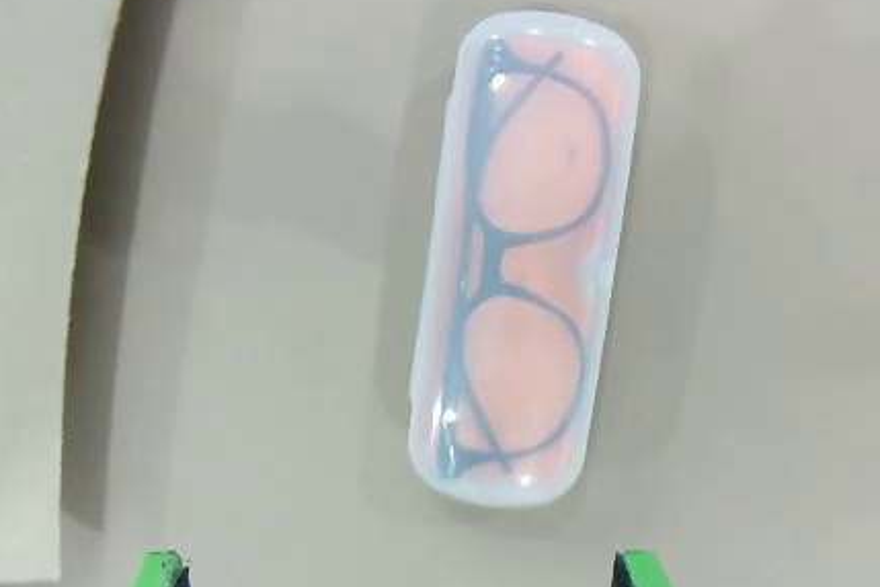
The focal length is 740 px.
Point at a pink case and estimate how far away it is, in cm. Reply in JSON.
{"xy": [528, 249], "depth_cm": 25.8}
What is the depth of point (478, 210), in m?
0.256
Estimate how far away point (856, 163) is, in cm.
24.8
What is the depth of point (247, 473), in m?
0.277
